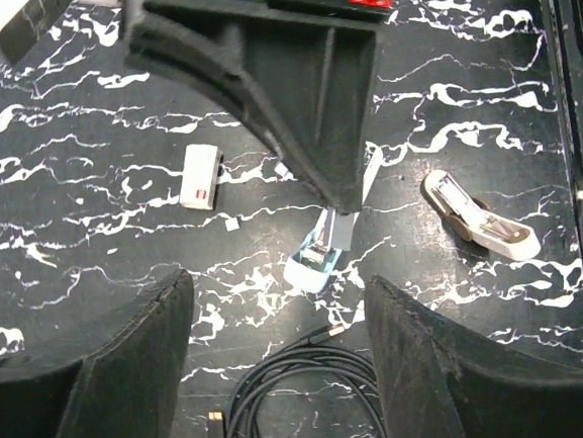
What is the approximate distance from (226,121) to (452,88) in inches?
8.25

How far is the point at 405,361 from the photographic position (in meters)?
0.095

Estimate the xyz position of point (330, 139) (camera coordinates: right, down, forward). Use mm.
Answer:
(17, -35, 192)

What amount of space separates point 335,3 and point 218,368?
31.0 cm

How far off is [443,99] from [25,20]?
1.119ft

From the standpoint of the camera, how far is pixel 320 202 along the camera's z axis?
0.394 metres

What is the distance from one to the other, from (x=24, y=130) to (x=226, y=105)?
1.098 feet

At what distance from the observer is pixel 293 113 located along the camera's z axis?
184mm

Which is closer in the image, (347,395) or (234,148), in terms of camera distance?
(347,395)

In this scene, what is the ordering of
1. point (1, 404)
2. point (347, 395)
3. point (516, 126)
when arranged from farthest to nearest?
point (516, 126)
point (347, 395)
point (1, 404)

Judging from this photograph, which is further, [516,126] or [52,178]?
[52,178]

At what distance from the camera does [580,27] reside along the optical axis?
1.304 feet

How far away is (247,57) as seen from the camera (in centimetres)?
16.9

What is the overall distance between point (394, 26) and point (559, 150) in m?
0.186

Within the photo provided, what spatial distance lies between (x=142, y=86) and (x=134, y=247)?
0.517 feet

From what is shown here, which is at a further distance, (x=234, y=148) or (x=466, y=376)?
(x=234, y=148)

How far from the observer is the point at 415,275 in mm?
378

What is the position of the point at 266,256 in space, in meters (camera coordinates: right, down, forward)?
(-0.023, 0.033, 0.390)

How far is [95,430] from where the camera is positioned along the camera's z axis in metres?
0.069

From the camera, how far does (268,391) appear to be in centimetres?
37.1

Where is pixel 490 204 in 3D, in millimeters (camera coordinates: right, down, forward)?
(173, -12, 382)

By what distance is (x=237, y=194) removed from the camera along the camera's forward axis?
40.1 cm

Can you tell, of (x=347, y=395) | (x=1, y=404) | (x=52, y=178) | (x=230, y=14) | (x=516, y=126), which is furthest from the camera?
(x=52, y=178)
